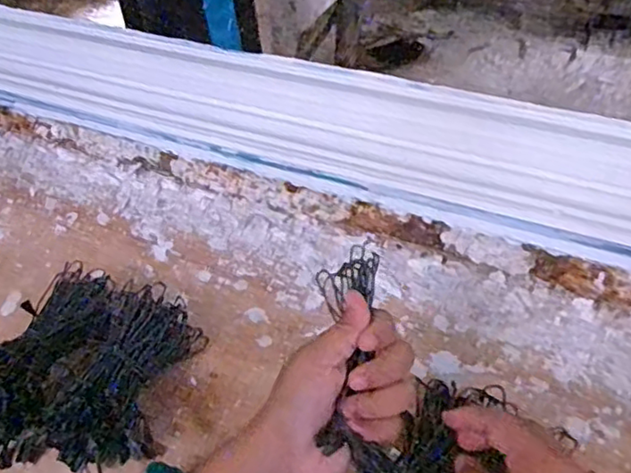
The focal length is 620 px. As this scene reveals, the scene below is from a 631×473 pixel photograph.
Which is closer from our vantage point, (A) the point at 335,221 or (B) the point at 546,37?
(A) the point at 335,221

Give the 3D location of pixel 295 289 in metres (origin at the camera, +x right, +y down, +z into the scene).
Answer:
(-0.020, 0.048, 0.555)

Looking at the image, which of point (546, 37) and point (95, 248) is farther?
point (546, 37)

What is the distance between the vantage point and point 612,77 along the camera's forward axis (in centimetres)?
231.3

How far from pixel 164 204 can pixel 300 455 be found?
13.63 inches

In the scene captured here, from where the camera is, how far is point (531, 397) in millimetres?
499

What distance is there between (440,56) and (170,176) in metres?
2.00

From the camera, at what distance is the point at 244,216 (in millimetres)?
613

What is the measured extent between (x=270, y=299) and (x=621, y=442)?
0.909 ft

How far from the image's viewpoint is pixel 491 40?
94.31 inches

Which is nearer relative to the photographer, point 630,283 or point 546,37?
point 630,283

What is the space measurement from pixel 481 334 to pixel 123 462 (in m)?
0.30

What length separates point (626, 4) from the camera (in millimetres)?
2263

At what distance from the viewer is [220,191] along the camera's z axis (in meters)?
0.63

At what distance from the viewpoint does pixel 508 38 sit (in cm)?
238.3

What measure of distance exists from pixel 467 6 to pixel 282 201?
6.757ft

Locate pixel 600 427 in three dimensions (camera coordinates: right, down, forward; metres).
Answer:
(0.200, 0.138, 0.487)

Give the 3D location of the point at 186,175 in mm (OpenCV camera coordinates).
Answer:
(-137, -65, 638)

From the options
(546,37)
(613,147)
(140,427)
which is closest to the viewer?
(140,427)

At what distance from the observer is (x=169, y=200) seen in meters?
0.63

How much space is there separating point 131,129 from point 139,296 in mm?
215

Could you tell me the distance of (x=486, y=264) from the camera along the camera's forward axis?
575mm

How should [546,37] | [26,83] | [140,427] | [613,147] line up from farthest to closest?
[546,37], [26,83], [613,147], [140,427]
